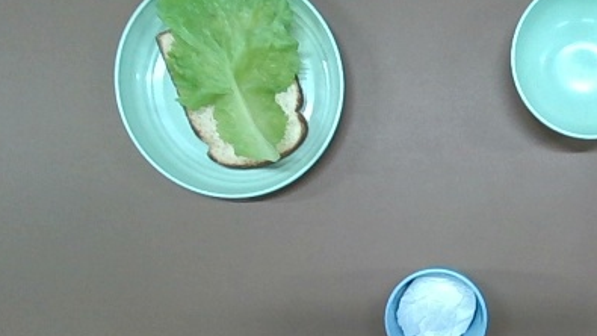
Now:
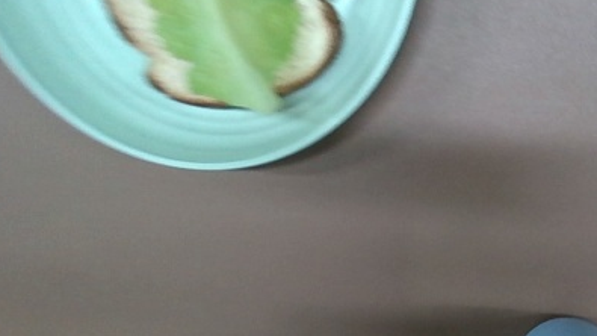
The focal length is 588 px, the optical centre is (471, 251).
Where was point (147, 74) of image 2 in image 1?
[208, 154]
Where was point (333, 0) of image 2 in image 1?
[302, 112]
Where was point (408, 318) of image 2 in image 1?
[350, 278]
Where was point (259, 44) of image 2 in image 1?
[268, 132]
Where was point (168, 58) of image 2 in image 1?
[220, 144]
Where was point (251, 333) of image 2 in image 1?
[261, 296]
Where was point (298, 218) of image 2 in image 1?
[287, 226]
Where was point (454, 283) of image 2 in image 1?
[374, 255]
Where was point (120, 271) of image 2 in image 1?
[184, 265]
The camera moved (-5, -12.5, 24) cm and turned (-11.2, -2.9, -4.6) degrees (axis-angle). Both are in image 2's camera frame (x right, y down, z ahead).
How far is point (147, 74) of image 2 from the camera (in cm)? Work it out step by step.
Same point in image 1: (208, 154)
Lens distortion: small
With the camera's turn undone = (208, 154) rotated by (11.2, 2.9, 4.6) degrees = (243, 13)
Shift in x = 243 - 147 = 96 px
Pixels from centre = 243 - 471 = -228 px
Depth = (focal length * move right - pixels from centre * move ahead) / shift = (588 * (-5) - (-228) * 24) / 96 = (-2940 - (-5472)) / 96 = 2532 / 96 = 26.4 cm
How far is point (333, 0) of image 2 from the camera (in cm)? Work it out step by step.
Same point in image 1: (302, 112)
Lens distortion: small
With the camera's turn undone = (302, 112) rotated by (11.2, 2.9, 4.6) degrees = (340, -27)
Shift in y = -27 - 0 = -27 px
Pixels from centre = -27 - 251 = -278 px
Depth = (focal length * move down - pixels from centre * move ahead) / shift = (588 * (-12.5) - (-278) * 24) / (-27) = (-7350 - (-6672)) / (-27) = -678 / (-27) = 25.1 cm
